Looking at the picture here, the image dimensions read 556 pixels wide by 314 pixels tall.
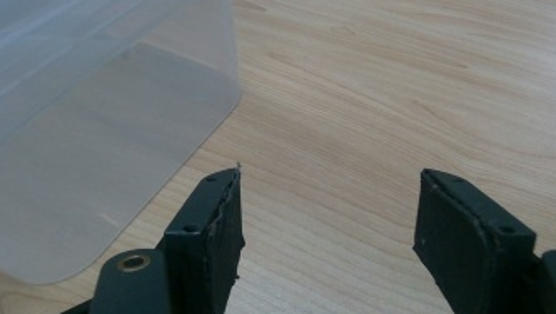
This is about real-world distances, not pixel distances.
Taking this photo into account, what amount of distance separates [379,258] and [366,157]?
0.065 meters

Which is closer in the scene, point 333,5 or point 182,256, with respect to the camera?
point 182,256

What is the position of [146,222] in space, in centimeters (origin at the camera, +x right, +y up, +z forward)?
(-7.1, -3.6, 19.9)

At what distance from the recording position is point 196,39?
19.0 centimetres

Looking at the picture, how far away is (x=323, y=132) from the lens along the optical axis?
235 millimetres

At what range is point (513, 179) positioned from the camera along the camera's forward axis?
20.7 centimetres

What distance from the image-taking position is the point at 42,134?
0.448ft

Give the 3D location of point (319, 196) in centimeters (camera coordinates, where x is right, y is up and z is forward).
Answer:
(2.4, -2.2, 20.5)

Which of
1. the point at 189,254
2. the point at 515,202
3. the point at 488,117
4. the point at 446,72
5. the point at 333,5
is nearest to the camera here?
the point at 189,254

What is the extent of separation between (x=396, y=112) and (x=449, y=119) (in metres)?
0.036

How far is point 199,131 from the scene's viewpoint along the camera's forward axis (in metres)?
0.225

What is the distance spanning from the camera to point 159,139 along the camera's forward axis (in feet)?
0.640

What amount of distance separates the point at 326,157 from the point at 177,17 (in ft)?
0.365

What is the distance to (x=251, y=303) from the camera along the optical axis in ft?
0.554

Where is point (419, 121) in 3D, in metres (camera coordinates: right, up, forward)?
(0.095, 0.024, 0.239)

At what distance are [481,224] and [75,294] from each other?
180 mm

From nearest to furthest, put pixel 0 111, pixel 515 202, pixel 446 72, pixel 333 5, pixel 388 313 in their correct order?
pixel 0 111 → pixel 388 313 → pixel 515 202 → pixel 446 72 → pixel 333 5

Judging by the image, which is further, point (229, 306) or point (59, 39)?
point (229, 306)

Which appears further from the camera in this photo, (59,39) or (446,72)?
(446,72)

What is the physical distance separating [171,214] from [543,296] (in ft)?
0.578

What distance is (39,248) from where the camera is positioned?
0.162 metres

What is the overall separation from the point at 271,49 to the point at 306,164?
118 millimetres

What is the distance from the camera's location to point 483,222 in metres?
0.072
